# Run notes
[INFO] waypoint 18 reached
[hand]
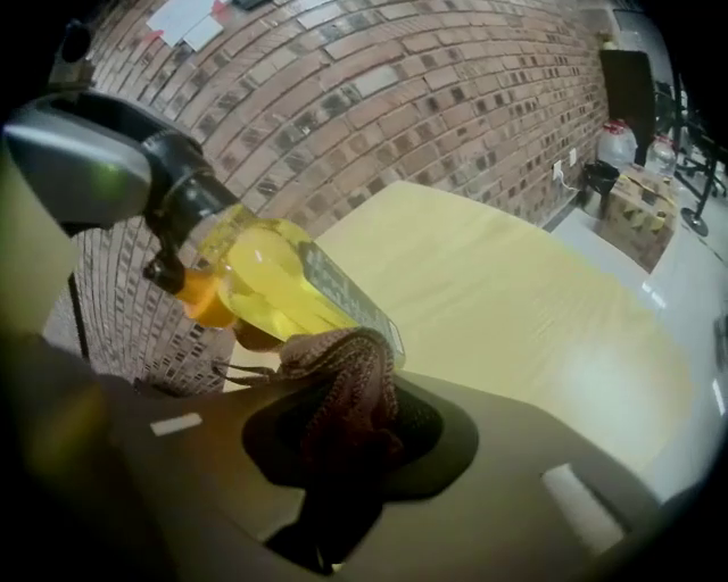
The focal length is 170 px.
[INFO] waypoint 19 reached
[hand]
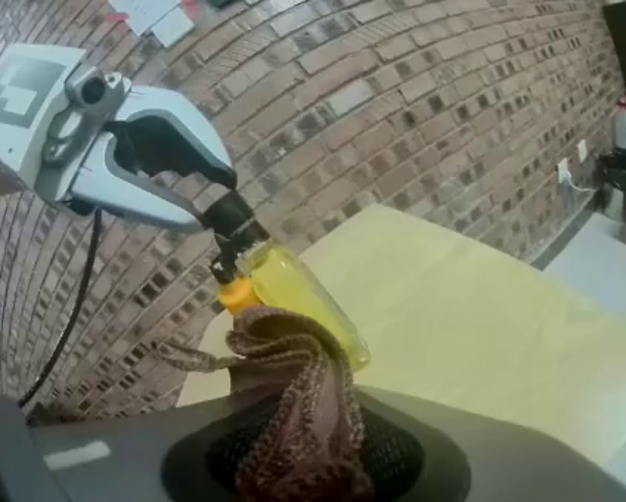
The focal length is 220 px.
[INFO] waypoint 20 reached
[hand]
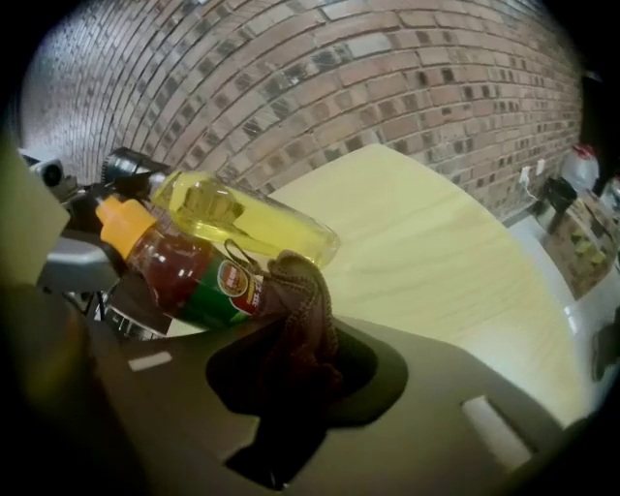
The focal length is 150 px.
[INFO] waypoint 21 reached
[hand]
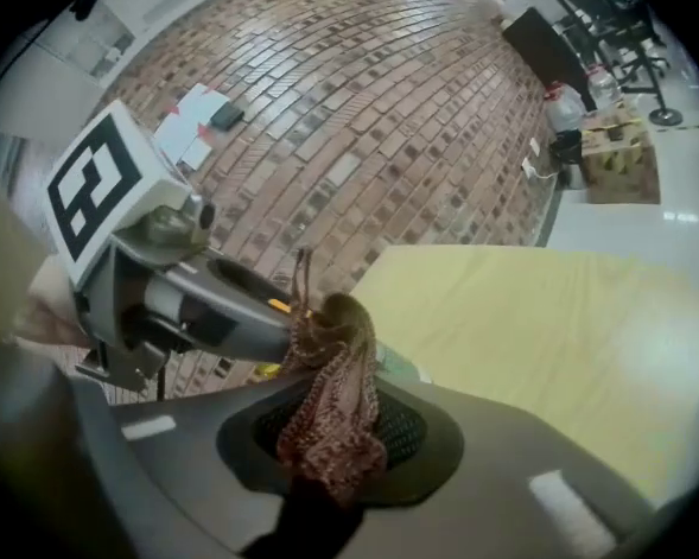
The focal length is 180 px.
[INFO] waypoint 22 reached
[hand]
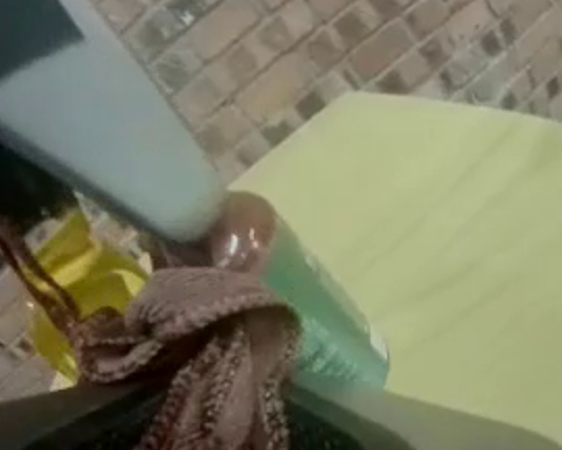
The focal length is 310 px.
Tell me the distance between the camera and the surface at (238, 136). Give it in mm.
481mm
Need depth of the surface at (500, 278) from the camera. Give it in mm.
144mm
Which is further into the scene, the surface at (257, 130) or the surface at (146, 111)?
the surface at (257, 130)
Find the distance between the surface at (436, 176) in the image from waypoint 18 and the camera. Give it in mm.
453mm
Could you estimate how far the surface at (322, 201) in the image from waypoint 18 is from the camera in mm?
436mm
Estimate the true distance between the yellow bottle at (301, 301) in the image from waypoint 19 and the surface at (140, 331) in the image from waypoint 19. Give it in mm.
796mm
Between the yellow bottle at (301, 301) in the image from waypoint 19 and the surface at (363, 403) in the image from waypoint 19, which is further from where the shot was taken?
the yellow bottle at (301, 301) in the image from waypoint 19
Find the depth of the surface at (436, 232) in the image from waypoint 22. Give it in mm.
190mm
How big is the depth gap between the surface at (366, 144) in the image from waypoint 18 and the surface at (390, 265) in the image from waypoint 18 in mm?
139mm
